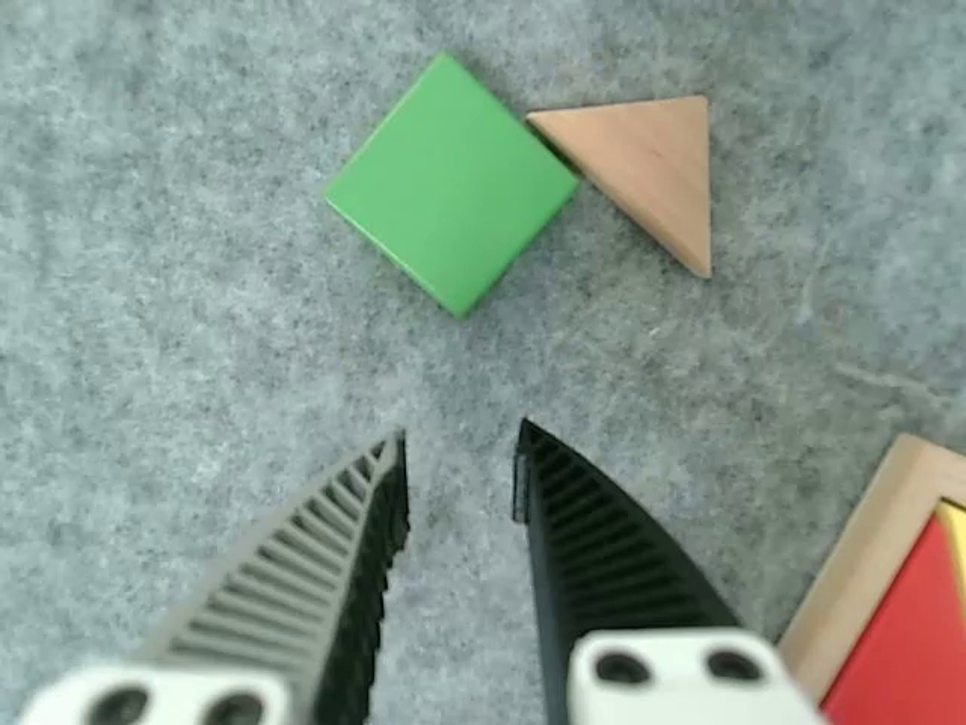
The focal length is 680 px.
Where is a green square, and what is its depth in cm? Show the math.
Position in the image: (450, 188)
Opposite edges: (382, 123), (522, 248)
Size in pixels = √((522 − 382)² + (248 − 123)²) = 188 px
Actual size ≈ 3.4 cm
Distance = focal length × actual size ÷ size in pixels = 680 × 3.4 ÷ 188 = 12.3 cm
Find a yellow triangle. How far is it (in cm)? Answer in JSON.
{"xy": [951, 514], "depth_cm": 14.8}
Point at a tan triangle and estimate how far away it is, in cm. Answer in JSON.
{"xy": [642, 151], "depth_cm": 13.0}
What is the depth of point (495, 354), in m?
0.144
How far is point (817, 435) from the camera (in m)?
0.153
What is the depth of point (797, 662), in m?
0.155
